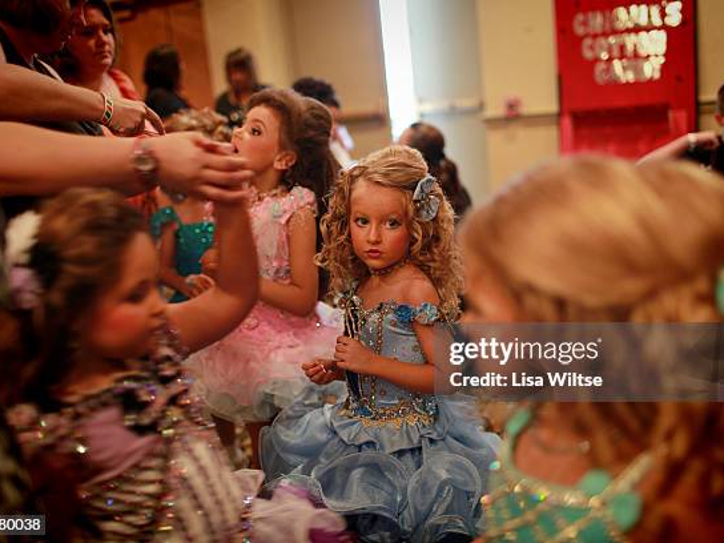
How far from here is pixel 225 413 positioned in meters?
1.42

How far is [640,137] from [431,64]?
25.5 inches

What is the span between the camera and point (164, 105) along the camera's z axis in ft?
5.83

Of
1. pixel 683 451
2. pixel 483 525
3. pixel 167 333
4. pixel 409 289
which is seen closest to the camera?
pixel 683 451

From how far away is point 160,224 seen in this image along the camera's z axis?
3.71 feet

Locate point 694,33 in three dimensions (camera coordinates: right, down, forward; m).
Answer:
(0.45, -0.32, 1.01)

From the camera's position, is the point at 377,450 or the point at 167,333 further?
the point at 377,450

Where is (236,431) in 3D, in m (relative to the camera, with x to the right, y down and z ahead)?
(-0.26, 0.33, 1.57)

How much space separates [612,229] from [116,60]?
1078 mm

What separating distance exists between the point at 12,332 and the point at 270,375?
0.73 m

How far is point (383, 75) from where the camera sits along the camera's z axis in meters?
1.39

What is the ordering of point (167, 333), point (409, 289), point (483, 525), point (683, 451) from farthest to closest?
1. point (409, 289)
2. point (483, 525)
3. point (167, 333)
4. point (683, 451)

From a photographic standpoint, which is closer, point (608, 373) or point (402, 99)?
point (608, 373)

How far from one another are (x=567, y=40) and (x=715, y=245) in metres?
0.60

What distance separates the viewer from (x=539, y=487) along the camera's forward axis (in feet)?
2.32

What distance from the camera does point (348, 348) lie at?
1156 mm

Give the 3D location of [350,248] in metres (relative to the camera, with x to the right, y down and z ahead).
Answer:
(-0.02, -0.04, 1.20)

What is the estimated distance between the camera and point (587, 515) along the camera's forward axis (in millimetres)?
665

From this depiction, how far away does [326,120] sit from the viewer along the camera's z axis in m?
1.34

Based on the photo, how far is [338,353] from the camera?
3.81 feet

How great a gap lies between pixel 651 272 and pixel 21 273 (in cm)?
55

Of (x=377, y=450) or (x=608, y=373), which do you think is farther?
(x=377, y=450)

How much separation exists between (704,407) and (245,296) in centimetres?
47
